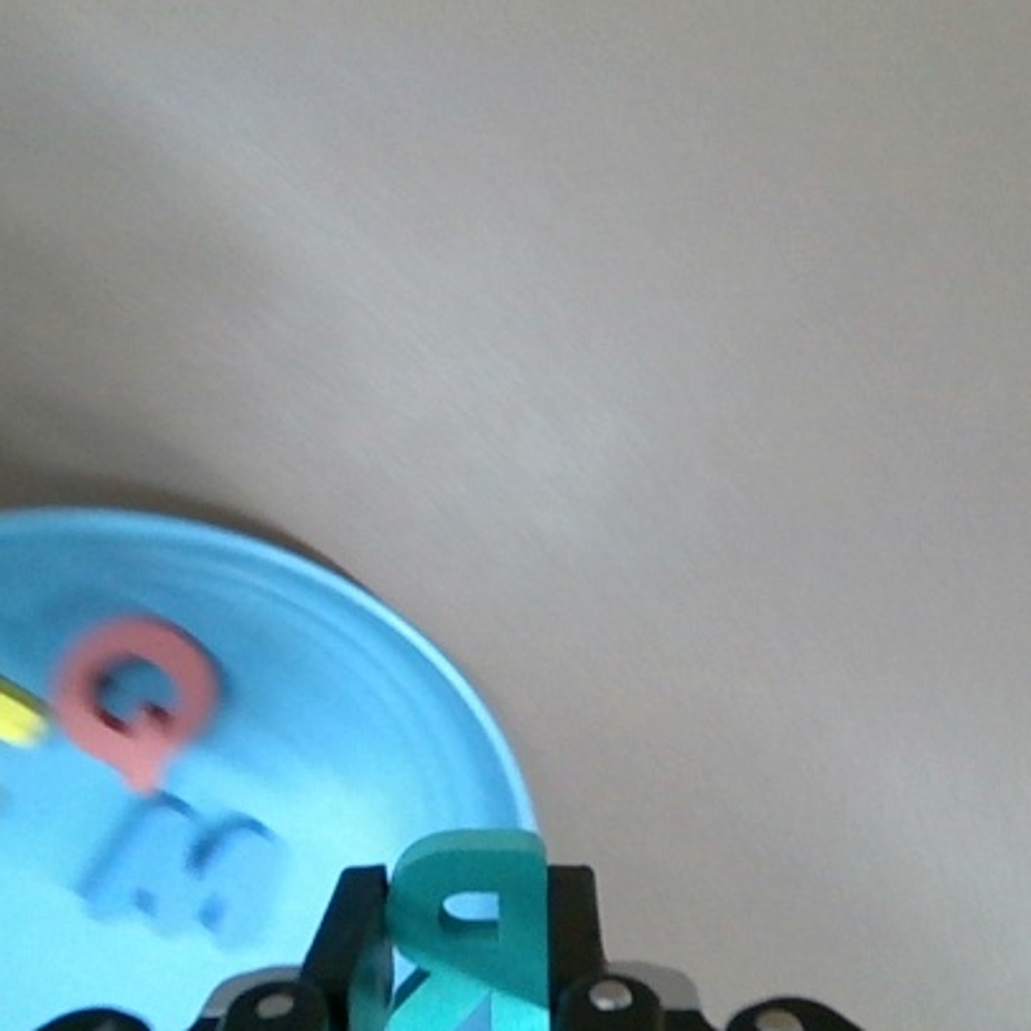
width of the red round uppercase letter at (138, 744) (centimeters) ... 3.0
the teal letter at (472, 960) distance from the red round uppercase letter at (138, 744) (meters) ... 0.103
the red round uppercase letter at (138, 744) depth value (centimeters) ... 21.1
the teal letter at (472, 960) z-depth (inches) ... 5.6
